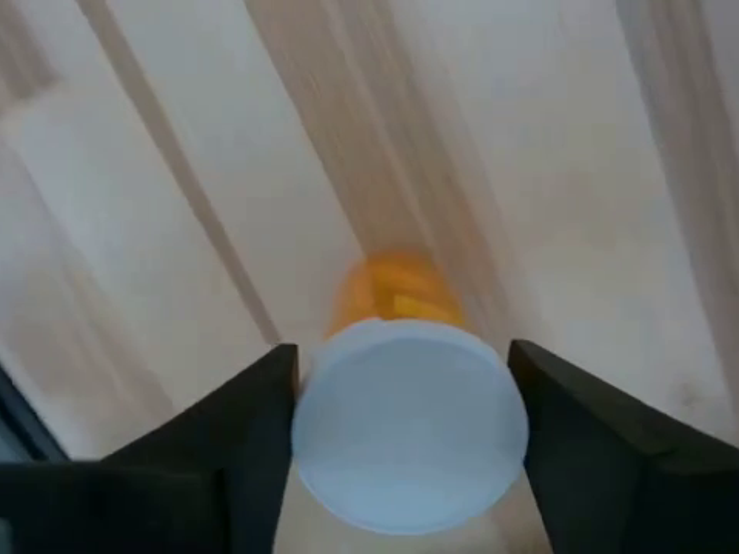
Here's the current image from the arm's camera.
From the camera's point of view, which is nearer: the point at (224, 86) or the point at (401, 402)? The point at (401, 402)
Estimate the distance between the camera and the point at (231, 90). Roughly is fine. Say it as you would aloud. Fourteen centimetres
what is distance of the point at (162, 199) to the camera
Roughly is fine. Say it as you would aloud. Fifteen centimetres
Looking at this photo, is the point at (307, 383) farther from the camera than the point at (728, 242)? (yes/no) No
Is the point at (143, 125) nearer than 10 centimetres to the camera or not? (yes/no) No
